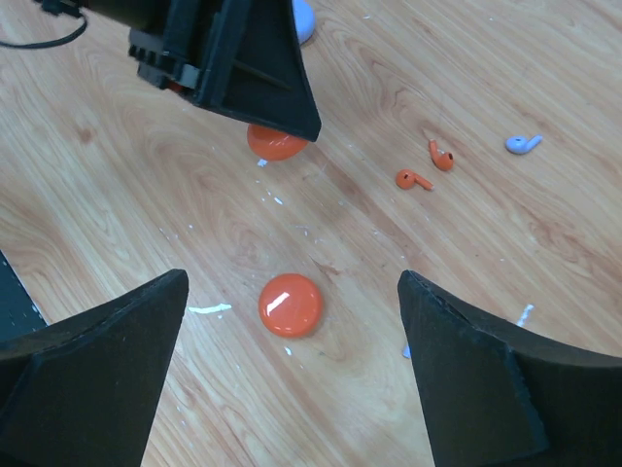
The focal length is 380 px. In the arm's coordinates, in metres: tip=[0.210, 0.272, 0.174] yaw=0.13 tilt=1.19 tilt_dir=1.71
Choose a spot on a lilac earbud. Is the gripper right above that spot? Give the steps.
Lilac earbud: at (517, 145)
Spot straight below the gripper: (302, 317)
Error right in the picture ≈ 0.189 m
Error up in the picture ≈ 0.149 m
Picture right, in the arm's axes = (cos(yaw), sin(yaw)) = (cos(0.13), sin(0.13)) = (0.992, 0.130)
Picture up, in the arm's axes = (-sin(yaw), cos(yaw)) = (-0.130, 0.992)
Move = error right × picture right + error up × picture up = 0.189 × (0.992, 0.130) + 0.149 × (-0.130, 0.992) = (0.168, 0.172) m
Target = tip + move = (0.210, 0.272) + (0.168, 0.172) = (0.378, 0.444) m
Length of the move = √(0.168² + 0.172²) = 0.240 m
Lined up (within 0.02 m)? 0.240 ≥ 0.02, so no
